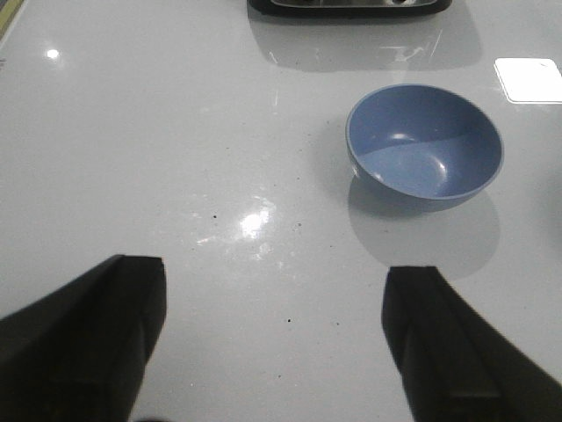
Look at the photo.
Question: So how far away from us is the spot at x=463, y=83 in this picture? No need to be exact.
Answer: 20 inches

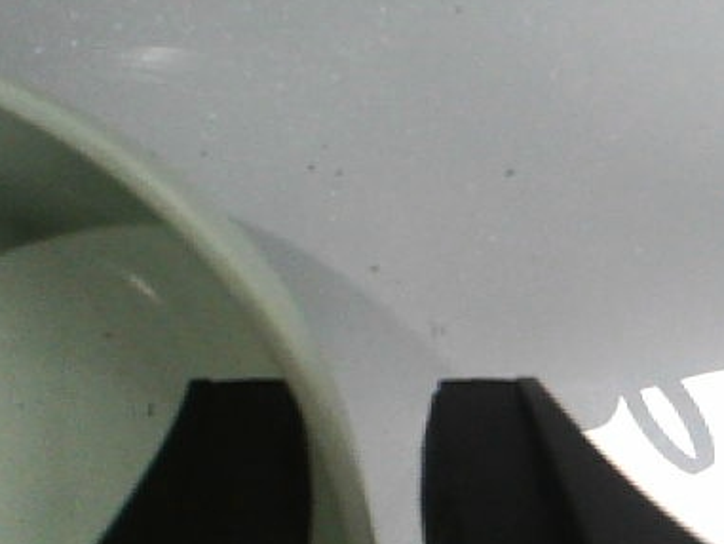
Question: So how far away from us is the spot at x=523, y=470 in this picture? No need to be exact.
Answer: 4 inches

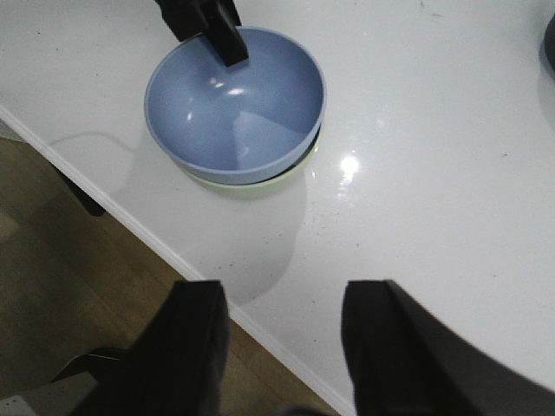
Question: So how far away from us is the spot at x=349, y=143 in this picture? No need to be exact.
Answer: 16 inches

